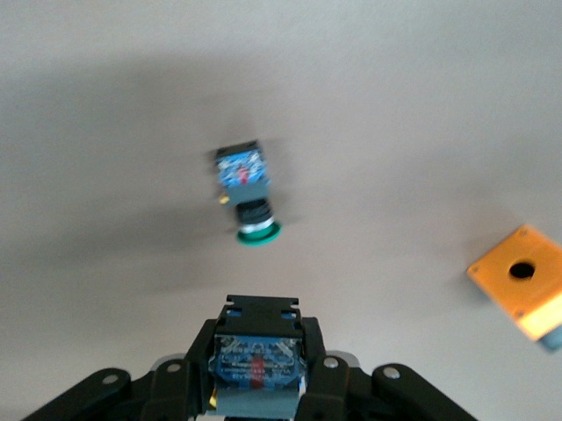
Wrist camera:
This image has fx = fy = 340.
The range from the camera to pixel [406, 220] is 319 mm.
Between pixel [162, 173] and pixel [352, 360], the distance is 280 mm.
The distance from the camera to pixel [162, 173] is 273 mm.
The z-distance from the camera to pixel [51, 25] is 220 mm.
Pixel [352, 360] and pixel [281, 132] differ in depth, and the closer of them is pixel [281, 132].
